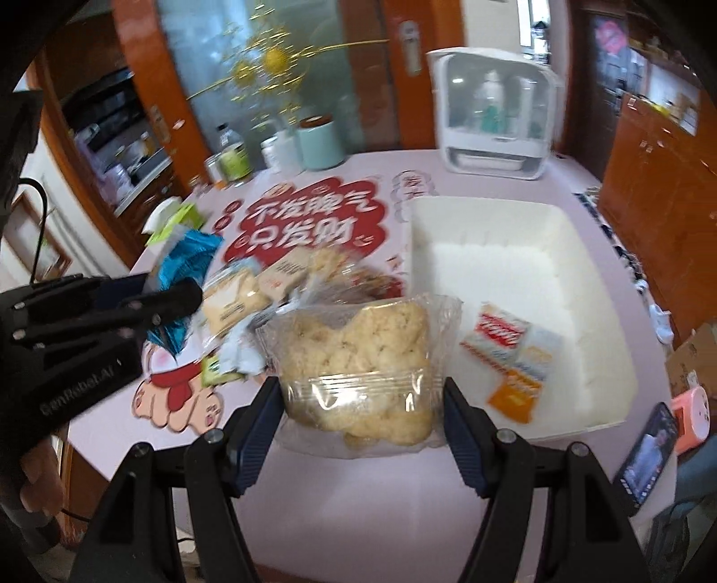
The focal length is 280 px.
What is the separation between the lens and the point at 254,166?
0.734m

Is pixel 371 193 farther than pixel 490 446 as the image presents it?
Yes

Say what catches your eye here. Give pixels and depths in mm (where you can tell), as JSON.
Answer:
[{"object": "phone", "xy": [647, 452]}, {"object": "blue packet", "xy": [185, 258], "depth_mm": 130}, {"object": "white bin", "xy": [596, 323]}]

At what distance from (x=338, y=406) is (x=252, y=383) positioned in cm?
27.3

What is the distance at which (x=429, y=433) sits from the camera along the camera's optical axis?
97 mm

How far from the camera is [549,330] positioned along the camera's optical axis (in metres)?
0.300

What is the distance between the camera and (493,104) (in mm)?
411

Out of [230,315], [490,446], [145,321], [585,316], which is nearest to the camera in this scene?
[490,446]

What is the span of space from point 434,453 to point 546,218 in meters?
0.364

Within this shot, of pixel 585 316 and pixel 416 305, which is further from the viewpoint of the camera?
pixel 585 316

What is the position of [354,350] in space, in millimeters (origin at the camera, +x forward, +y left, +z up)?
(101, 2, -15)

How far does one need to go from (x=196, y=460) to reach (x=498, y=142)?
644 mm

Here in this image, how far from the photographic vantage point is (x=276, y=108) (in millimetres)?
604

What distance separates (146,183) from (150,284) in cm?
174.5

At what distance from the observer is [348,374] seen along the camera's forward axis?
99 millimetres

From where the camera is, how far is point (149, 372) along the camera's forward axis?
0.362 meters

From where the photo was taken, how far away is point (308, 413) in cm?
10.1

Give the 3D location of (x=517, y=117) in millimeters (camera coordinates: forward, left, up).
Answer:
(398, -332, 402)
